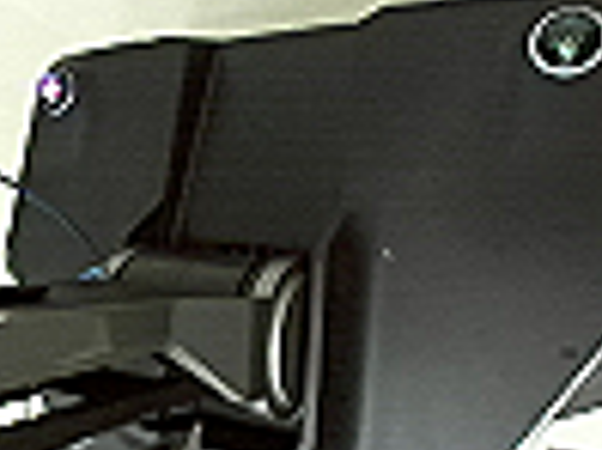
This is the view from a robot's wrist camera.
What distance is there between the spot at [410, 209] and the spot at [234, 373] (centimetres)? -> 18.9 cm
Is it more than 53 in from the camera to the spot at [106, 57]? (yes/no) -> no
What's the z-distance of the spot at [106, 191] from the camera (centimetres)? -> 59.3 cm
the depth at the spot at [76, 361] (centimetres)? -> 26.2 cm
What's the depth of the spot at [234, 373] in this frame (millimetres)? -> 373 mm
